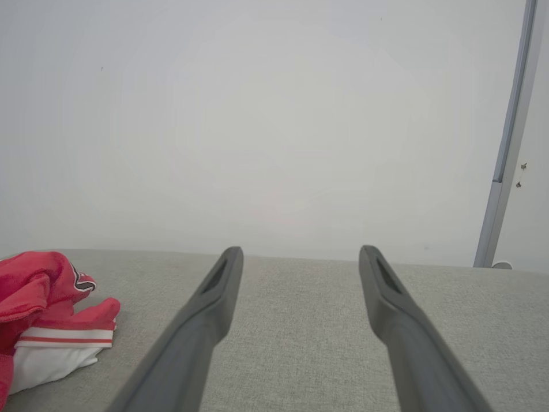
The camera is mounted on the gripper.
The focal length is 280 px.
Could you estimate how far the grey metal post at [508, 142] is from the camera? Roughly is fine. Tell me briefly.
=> About 52 centimetres from the camera.
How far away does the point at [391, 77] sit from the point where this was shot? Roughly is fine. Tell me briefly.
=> The depth is 50 centimetres.
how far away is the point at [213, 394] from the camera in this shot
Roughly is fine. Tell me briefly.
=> 26 centimetres from the camera.
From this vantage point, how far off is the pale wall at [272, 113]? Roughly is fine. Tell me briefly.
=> The camera is 57 centimetres from the pale wall at [272, 113].
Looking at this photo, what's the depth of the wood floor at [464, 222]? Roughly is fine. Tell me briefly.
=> I'd need a view that shows the wood floor, and this one doesn't.
